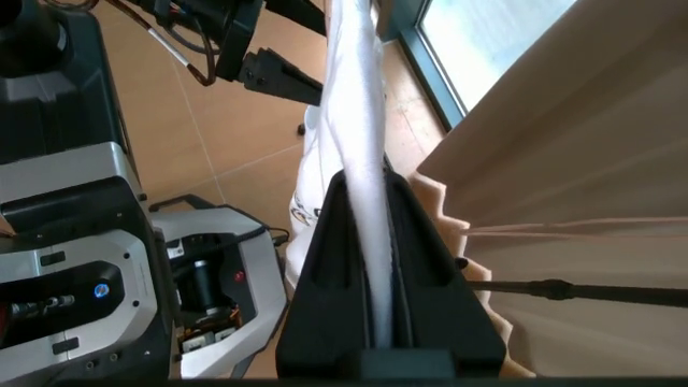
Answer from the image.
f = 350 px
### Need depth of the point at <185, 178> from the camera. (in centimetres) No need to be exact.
134

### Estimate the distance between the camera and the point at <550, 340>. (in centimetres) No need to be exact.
97

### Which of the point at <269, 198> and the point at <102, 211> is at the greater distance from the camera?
point at <269, 198>

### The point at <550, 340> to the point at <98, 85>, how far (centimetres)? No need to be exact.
120

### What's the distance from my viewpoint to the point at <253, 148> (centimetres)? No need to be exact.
139

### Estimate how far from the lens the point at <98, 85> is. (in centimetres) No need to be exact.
47

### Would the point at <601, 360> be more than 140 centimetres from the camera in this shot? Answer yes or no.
no

